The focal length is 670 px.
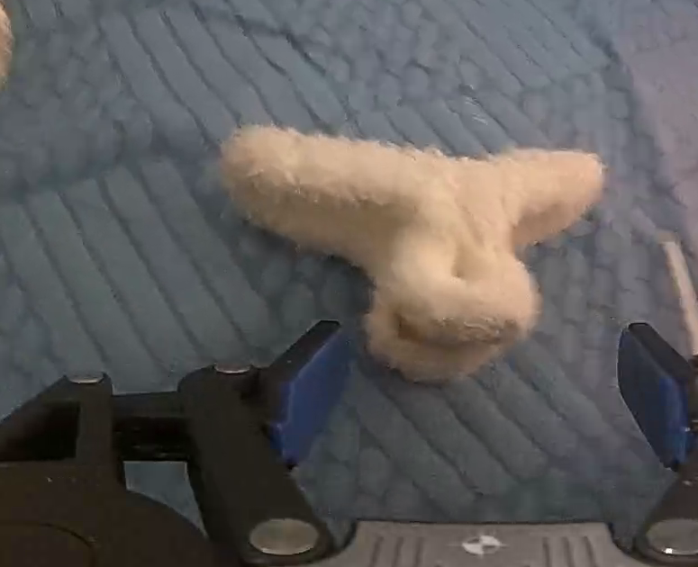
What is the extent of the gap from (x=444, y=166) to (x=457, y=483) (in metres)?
0.09

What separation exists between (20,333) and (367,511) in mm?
106

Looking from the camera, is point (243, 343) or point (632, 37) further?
point (632, 37)

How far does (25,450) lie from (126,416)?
0.055 feet

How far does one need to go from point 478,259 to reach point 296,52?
0.11m

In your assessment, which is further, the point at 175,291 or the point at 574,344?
the point at 574,344

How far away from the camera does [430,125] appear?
0.740ft

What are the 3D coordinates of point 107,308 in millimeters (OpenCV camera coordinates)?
(-68, 8, 180)

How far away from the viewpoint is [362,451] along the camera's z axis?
0.605 ft

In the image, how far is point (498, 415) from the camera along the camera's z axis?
0.20 meters

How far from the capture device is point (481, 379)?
19.8cm

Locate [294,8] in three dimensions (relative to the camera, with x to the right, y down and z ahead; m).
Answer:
(-0.022, -0.098, 0.229)

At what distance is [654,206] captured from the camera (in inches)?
9.23

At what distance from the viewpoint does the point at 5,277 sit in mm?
176

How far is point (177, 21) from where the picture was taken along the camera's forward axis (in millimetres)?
217

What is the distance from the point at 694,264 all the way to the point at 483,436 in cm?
11.0

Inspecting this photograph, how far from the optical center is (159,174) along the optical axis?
0.20 metres

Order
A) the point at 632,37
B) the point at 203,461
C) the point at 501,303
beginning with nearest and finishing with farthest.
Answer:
the point at 203,461, the point at 501,303, the point at 632,37

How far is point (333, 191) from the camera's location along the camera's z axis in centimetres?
16.9

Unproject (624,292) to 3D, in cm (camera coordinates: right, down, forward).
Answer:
(9.4, 0.4, 21.9)

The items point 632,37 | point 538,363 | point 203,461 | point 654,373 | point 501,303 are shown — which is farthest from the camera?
point 632,37

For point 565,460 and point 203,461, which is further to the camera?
point 565,460

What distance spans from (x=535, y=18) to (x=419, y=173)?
135mm
